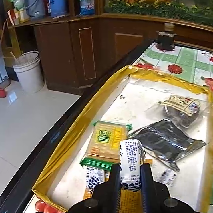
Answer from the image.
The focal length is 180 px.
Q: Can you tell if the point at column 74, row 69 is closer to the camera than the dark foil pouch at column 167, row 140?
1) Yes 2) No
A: 2
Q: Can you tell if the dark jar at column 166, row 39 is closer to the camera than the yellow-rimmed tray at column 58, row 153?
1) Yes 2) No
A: 2
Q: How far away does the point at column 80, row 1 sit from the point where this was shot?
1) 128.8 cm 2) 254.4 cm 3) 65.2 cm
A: 1
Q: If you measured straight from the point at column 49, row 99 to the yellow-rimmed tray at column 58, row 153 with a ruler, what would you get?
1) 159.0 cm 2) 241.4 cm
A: 1
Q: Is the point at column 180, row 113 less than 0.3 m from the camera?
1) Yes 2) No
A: 1
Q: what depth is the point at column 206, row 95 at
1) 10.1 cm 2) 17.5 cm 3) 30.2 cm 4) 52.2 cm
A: 3
